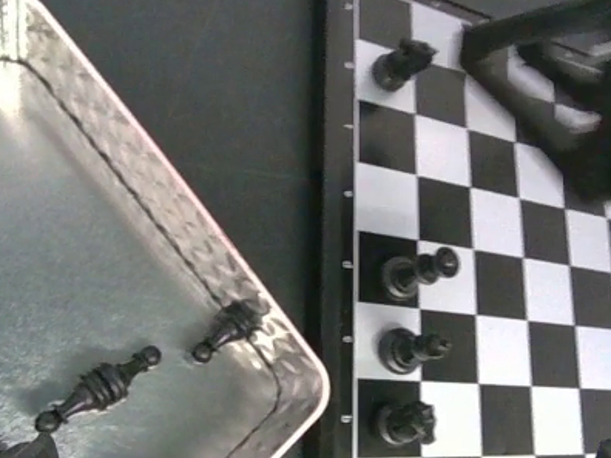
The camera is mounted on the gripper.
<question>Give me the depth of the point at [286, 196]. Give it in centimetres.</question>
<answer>approx. 27.1 centimetres</answer>
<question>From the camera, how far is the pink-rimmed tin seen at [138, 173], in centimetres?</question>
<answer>approx. 22.2 centimetres</answer>
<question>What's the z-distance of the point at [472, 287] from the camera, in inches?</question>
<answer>approx. 11.0 inches</answer>
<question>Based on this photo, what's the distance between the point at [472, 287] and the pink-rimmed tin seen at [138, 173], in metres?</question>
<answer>approx. 0.157 metres</answer>
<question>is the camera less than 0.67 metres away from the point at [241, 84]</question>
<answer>yep</answer>
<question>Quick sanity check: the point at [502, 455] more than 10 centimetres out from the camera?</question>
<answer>yep</answer>
